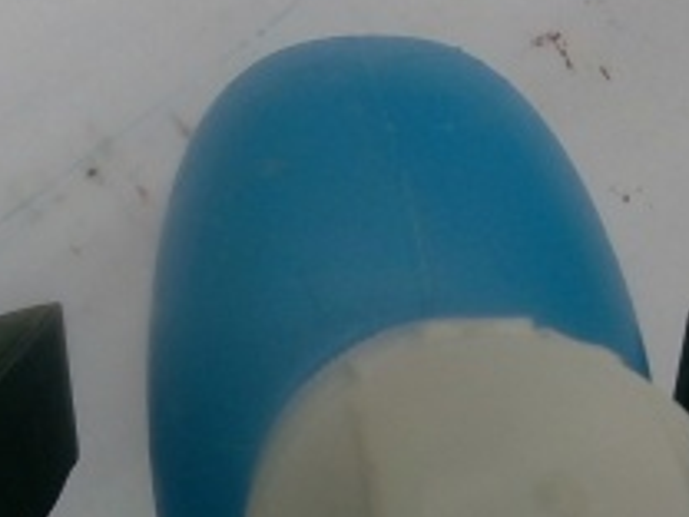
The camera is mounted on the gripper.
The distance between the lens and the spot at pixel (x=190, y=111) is 229mm.
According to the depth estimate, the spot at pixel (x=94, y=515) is 222mm from the camera.
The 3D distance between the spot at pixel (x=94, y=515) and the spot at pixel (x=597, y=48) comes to 224mm.
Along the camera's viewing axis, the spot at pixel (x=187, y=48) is 230mm out.
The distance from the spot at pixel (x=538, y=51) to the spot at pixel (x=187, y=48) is 114mm.
